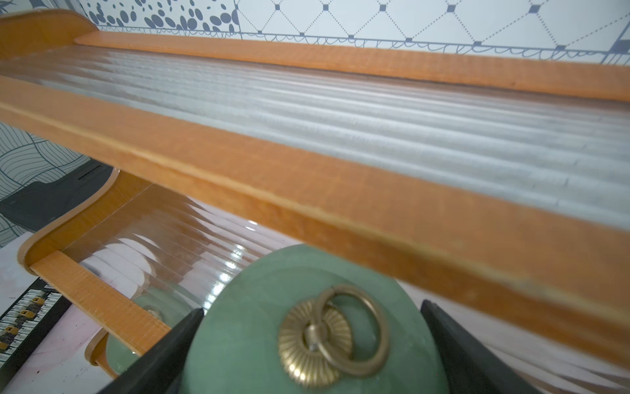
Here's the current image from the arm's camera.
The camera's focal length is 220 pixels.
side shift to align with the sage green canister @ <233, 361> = left: 0.022 m
